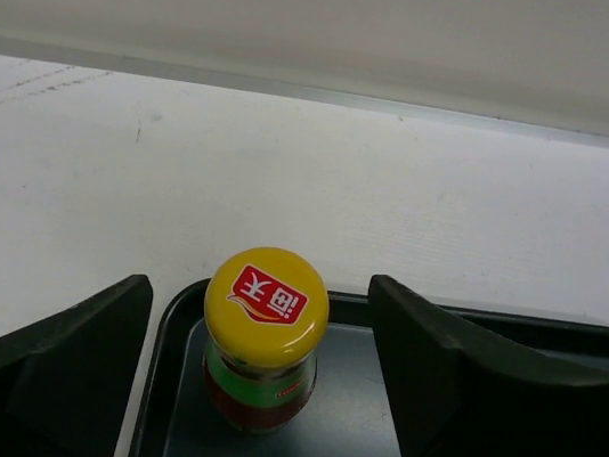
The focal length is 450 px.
> What margin of depth does the point at column 253, row 149 have over the point at column 376, row 409, in centimetres?
About 8.3 cm.
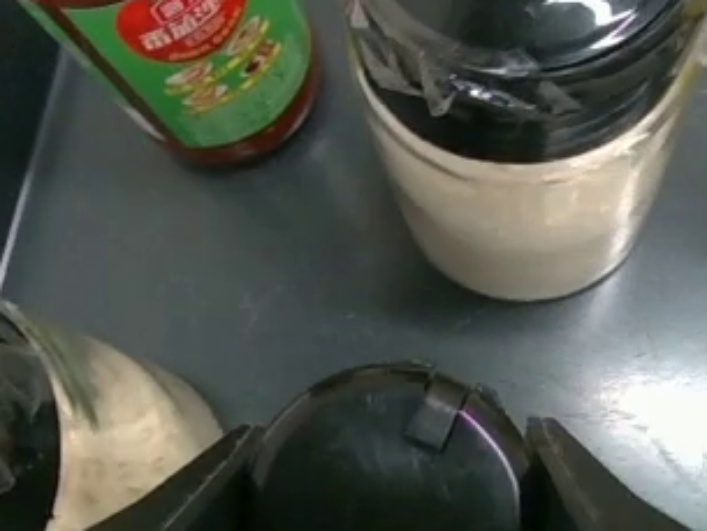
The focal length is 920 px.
> What margin of depth does the point at column 239, row 355 have over the point at column 467, row 439, in centimetres?
About 12.1 cm.
